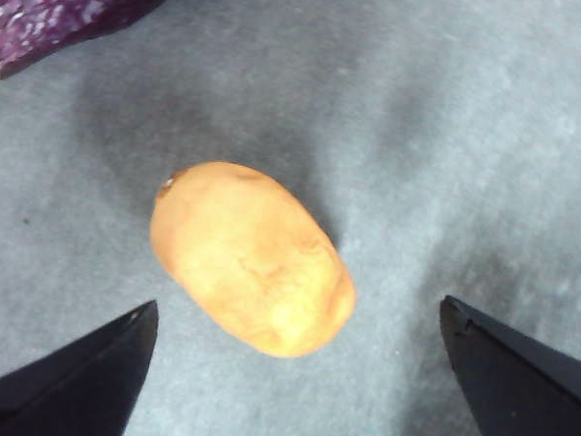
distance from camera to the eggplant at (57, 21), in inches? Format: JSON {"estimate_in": 6.1}
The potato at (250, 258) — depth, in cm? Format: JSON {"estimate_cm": 15.8}
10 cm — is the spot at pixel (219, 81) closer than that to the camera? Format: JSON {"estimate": false}
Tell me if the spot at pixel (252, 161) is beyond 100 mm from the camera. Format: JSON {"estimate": true}
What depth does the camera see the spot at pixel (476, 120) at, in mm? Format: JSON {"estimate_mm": 257}
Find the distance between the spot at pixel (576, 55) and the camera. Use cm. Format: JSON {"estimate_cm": 27.9}
